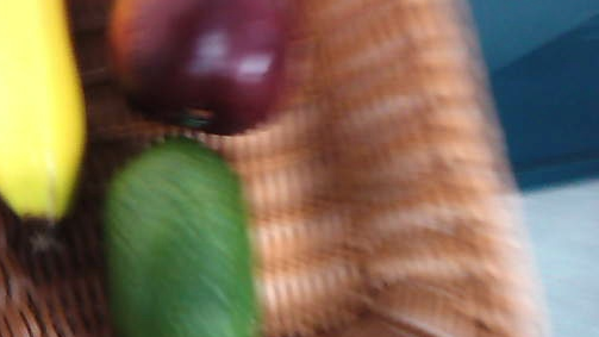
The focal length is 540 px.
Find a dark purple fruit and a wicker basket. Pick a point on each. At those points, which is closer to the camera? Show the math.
Dark purple fruit: at (200, 36), depth: about 16.4 cm
Wicker basket: at (373, 192), depth: about 20.5 cm
Depths: 16.4 < 20.5
Closer: dark purple fruit
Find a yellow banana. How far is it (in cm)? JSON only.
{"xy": [16, 73], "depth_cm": 17.2}
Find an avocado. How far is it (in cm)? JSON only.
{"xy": [181, 267], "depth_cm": 16.2}
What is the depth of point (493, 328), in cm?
17.1
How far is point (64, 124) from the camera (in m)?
0.179
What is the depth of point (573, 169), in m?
0.240
